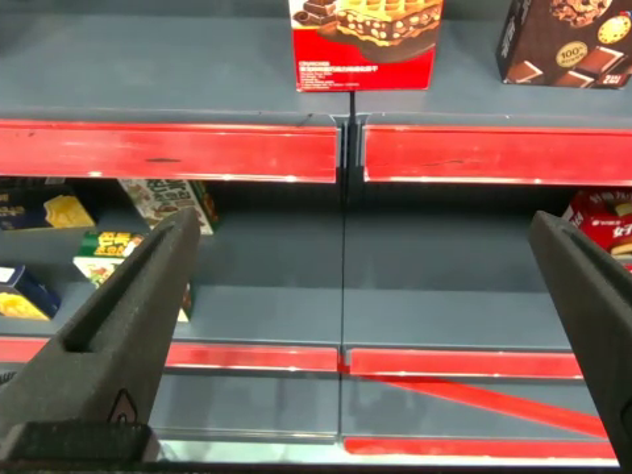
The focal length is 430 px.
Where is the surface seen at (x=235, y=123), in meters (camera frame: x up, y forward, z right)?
(0.084, 0.318, -0.059)

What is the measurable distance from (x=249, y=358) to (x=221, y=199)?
28.6cm

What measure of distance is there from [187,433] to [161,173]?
744mm

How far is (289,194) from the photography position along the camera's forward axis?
752 millimetres

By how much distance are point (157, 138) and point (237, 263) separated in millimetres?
369

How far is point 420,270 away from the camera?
65.3cm

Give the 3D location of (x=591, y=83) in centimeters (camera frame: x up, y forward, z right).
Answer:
(11.9, 31.7, 21.4)

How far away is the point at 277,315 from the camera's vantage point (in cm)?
61.6

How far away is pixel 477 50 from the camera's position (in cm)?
35.2

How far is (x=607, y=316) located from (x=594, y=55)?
29.9 cm

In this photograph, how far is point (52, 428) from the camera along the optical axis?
0.212 ft

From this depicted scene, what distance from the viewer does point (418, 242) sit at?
0.681 meters

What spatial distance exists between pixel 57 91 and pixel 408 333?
482mm

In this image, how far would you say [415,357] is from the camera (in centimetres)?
58.1

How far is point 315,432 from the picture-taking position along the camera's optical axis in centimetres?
87.9

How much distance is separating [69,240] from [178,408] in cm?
42.3

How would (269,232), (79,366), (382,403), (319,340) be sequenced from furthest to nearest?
1. (382,403)
2. (269,232)
3. (319,340)
4. (79,366)

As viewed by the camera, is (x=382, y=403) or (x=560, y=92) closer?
(x=560, y=92)

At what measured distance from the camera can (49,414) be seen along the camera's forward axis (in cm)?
6.8

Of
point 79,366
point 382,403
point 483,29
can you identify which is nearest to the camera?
point 79,366

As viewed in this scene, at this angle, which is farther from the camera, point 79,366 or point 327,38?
point 327,38

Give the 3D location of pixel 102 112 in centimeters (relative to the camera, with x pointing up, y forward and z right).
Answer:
(9.1, 31.9, -15.6)

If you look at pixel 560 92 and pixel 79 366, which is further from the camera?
pixel 560 92
